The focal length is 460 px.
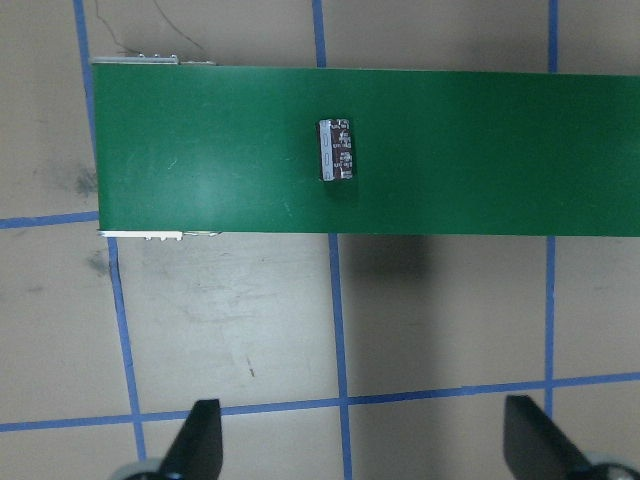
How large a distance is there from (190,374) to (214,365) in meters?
0.030

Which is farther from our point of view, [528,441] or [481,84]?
[481,84]

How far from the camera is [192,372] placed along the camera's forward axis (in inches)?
21.07

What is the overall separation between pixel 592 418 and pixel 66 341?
2.054 ft

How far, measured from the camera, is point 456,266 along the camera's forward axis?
0.523 metres

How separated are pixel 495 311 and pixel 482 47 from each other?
29.1 centimetres

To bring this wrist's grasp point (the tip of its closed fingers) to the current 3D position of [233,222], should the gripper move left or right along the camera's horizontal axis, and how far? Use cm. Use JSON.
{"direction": "left", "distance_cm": 9.8}

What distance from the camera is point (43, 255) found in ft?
1.676

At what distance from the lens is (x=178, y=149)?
427 mm

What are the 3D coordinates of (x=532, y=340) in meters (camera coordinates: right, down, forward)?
(0.242, 0.118, 0.538)

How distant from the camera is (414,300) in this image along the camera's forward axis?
0.527 m

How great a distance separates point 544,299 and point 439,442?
8.29 inches

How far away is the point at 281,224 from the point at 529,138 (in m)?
0.247

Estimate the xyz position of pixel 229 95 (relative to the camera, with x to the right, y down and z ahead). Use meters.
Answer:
(-0.086, -0.131, 0.422)

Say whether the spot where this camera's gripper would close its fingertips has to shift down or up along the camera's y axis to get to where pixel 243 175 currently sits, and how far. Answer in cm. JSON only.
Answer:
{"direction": "up", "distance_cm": 11.8}

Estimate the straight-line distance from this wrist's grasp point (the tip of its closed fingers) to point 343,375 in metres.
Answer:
0.392

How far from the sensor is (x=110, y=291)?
0.519 m

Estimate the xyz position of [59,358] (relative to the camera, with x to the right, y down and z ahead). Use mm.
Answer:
(-304, 137, 530)

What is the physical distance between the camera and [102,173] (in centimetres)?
42.8

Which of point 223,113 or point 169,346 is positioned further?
point 169,346

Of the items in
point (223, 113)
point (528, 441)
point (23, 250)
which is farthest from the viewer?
point (23, 250)

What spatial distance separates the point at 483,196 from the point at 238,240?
0.260 m

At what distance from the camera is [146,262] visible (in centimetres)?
51.5

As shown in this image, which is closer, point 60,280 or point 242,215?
point 242,215

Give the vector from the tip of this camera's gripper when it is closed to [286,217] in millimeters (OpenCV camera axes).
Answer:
(-48, -79, 277)

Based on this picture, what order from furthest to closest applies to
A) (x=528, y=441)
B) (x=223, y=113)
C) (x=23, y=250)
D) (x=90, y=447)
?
(x=90, y=447) → (x=23, y=250) → (x=223, y=113) → (x=528, y=441)

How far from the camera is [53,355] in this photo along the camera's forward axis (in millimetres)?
529
